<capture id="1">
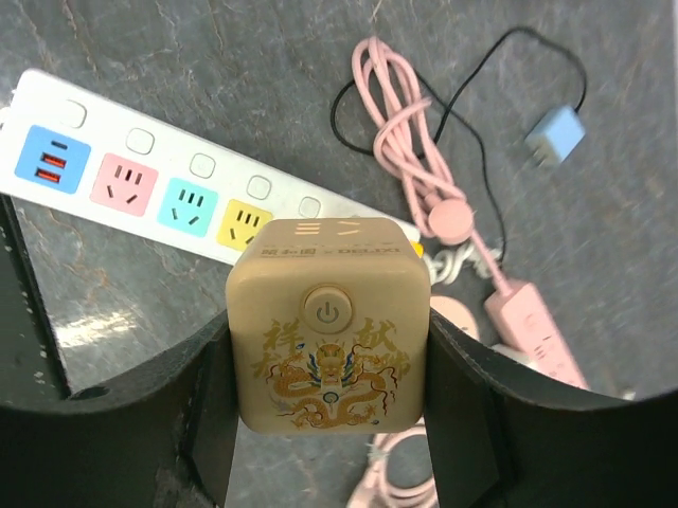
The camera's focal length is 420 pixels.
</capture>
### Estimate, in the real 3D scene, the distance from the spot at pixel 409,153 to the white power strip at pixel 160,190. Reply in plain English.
The actual distance between the spot at pixel 409,153 and the white power strip at pixel 160,190 is close to 19.6 cm.

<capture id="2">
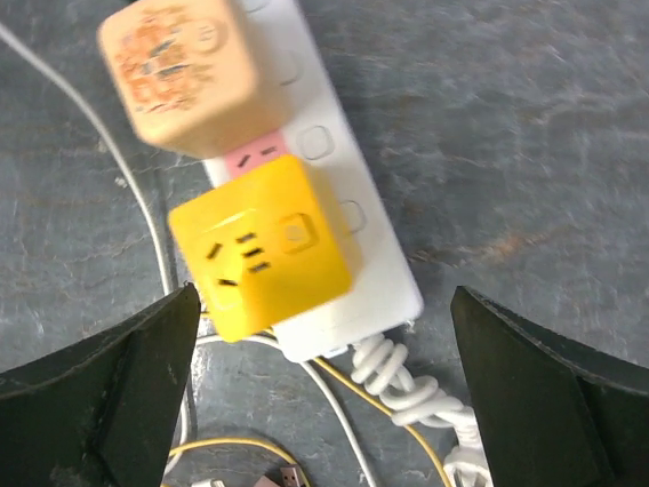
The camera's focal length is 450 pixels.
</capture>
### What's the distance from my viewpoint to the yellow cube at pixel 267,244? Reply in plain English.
The distance between the lens and the yellow cube at pixel 267,244 is 17.3 cm.

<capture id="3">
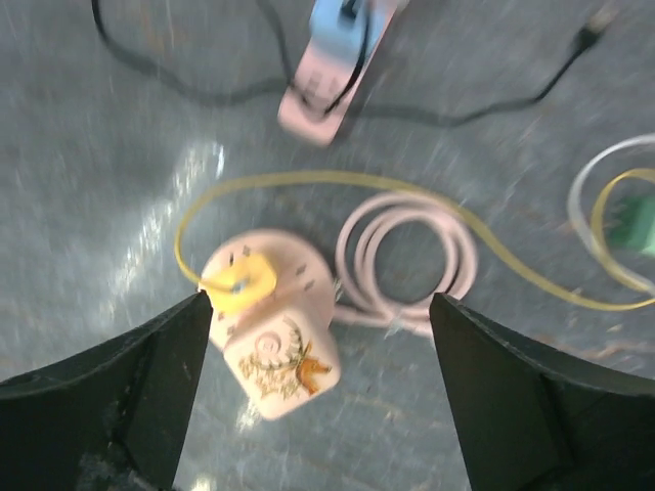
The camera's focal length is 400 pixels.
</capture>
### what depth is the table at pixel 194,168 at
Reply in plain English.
Looking through the camera, the table at pixel 194,168 is about 31.2 cm away.

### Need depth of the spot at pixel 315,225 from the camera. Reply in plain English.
The spot at pixel 315,225 sits 31.9 cm from the camera.

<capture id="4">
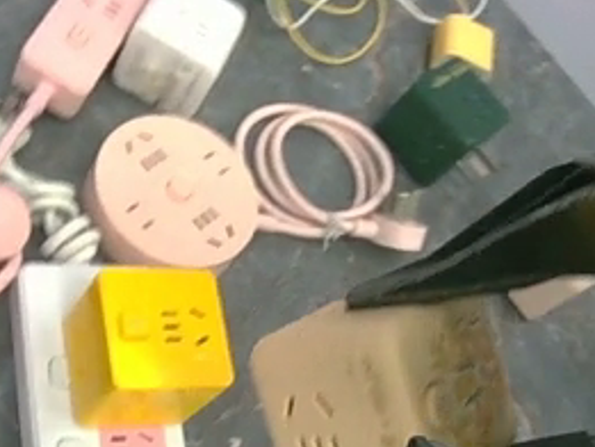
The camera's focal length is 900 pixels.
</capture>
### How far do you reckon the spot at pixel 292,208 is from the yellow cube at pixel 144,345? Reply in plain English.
In the real scene, the spot at pixel 292,208 and the yellow cube at pixel 144,345 are separated by 20.5 cm, point to point.

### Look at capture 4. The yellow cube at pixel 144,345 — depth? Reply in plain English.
Seen from the camera, the yellow cube at pixel 144,345 lies at a depth of 38.8 cm.

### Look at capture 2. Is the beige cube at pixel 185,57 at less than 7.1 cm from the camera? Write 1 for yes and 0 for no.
0

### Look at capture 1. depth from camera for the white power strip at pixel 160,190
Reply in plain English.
Along the camera's viewing axis, the white power strip at pixel 160,190 is 28.0 cm out.

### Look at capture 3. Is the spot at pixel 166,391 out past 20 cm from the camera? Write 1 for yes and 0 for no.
0

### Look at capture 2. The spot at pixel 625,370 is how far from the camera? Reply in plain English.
From the lens, the spot at pixel 625,370 is about 7.9 cm away.

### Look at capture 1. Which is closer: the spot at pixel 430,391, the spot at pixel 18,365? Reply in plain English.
Of the spot at pixel 430,391 and the spot at pixel 18,365, the shallower in depth is the spot at pixel 430,391.

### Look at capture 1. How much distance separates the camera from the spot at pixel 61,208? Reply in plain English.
From the lens, the spot at pixel 61,208 is about 26.0 cm away.

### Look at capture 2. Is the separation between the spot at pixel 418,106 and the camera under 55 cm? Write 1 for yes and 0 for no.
1

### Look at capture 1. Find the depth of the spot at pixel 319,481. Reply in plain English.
The spot at pixel 319,481 has a depth from the camera of 37.6 cm.

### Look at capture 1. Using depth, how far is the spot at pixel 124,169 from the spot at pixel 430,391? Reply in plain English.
Straight-line distance, the spot at pixel 124,169 to the spot at pixel 430,391: 24.4 cm.

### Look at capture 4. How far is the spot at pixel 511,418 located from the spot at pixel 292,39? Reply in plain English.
The actual distance between the spot at pixel 511,418 and the spot at pixel 292,39 is close to 42.6 cm.

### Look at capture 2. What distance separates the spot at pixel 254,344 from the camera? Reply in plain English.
The spot at pixel 254,344 is at a depth of 27.0 cm.

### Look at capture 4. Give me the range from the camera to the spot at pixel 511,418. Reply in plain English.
From the look of it, the spot at pixel 511,418 is 28.9 cm from the camera.

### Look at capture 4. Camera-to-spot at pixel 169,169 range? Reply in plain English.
The range from the camera to the spot at pixel 169,169 is 51.9 cm.

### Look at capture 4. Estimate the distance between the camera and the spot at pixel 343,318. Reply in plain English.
The range from the camera to the spot at pixel 343,318 is 27.3 cm.

